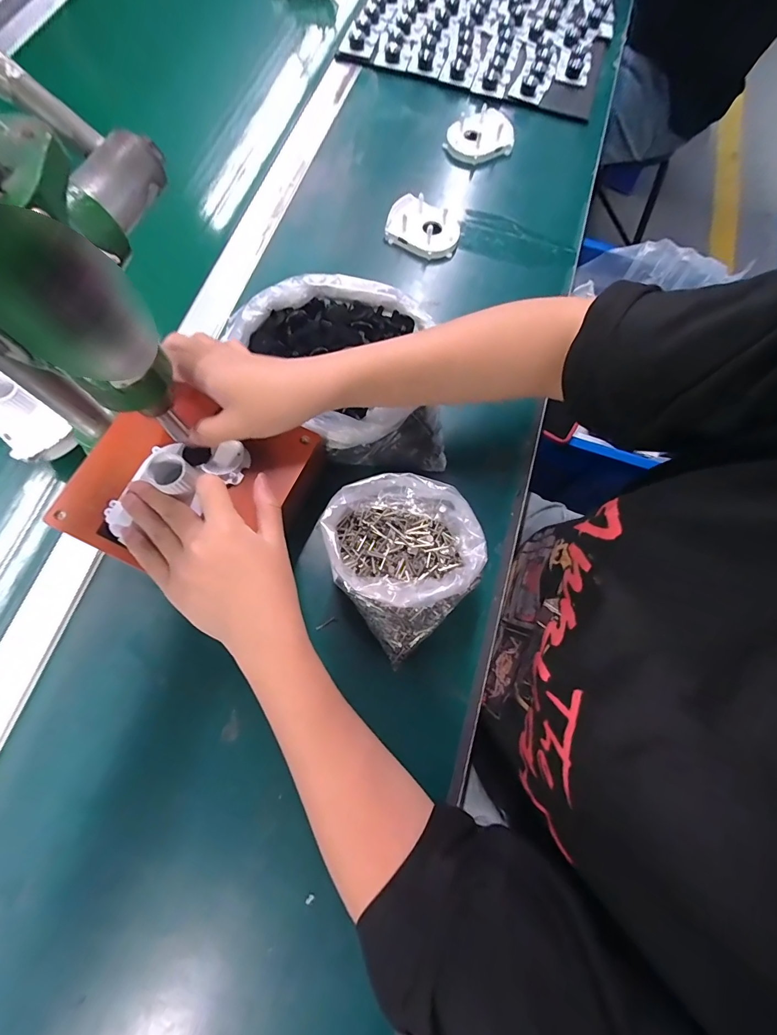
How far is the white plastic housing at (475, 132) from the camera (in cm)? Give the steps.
Opposite edges: (446, 135), (514, 135)
Real span ≈ 8.9 cm
Apparent span = 514 - 446 = 68 px
Focal length ≈ 410 px
Depth = focal length · real span / apparent span = 410 · 8.9 / 68 = 53.7 cm
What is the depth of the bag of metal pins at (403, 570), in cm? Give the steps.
Opposite edges: (347, 484), (443, 621)
Real span ≈ 13.5 cm
Apparent span = √((443 - 347)² + (621 - 484)²) = 167 px
Depth = focal length · real span / apparent span = 410 · 13.5 / 167 = 33.1 cm
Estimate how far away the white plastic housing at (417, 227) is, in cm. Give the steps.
Opposite edges: (389, 212), (458, 244)
Real span ≈ 8.9 cm
Apparent span = √((458 - 389)² + (244 - 212)²) = 76 px
Depth = focal length · real span / apparent span = 410 · 8.9 / 76 = 48.0 cm
